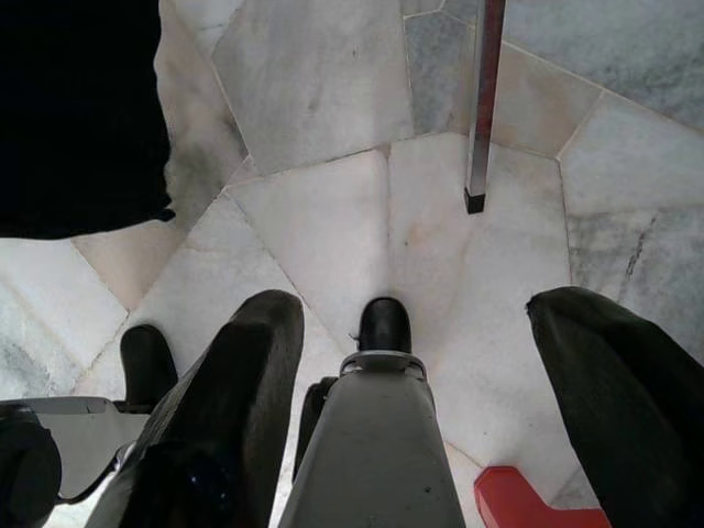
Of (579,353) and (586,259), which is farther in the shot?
(586,259)

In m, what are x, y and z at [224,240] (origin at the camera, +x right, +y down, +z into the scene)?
(-0.190, -0.028, 0.665)

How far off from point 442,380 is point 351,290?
0.185 meters

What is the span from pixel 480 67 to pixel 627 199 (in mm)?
311

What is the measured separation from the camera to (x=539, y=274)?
635 millimetres

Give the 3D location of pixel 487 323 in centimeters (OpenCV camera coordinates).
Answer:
(19.4, 9.4, 64.0)

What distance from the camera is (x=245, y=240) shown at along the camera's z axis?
2.174ft

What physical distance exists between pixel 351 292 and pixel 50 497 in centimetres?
41.2

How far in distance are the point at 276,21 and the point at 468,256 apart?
43.8 centimetres

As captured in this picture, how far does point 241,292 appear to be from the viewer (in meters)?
0.667

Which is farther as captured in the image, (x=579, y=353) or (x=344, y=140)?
(x=344, y=140)

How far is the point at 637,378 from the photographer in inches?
2.61

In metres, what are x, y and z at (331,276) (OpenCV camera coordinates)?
(-0.031, 0.026, 0.658)

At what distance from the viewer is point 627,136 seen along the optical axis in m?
0.620

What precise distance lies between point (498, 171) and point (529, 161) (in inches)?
1.77

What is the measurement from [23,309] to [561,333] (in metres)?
0.829

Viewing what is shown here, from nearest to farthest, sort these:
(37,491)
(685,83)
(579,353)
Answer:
(579,353)
(37,491)
(685,83)

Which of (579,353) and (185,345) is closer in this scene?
(579,353)

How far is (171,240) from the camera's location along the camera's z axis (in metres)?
0.669

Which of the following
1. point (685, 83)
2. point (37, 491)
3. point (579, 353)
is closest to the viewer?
point (579, 353)

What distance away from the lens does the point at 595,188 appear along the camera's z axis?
62.6cm

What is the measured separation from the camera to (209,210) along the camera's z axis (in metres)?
0.664

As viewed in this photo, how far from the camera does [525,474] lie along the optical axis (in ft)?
2.071
